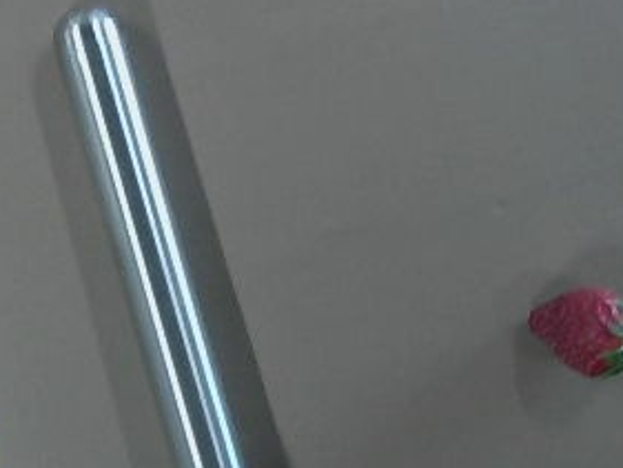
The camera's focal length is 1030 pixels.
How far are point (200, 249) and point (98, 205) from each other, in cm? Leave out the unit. 4.1
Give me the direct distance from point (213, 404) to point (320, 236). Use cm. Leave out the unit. 7.0
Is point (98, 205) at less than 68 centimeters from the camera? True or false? True
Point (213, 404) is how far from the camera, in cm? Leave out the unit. 35.4
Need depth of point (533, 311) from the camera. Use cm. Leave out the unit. 38.7
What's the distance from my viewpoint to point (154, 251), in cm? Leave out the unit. 34.6
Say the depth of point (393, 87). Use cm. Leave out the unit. 37.2
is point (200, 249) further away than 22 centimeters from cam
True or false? True
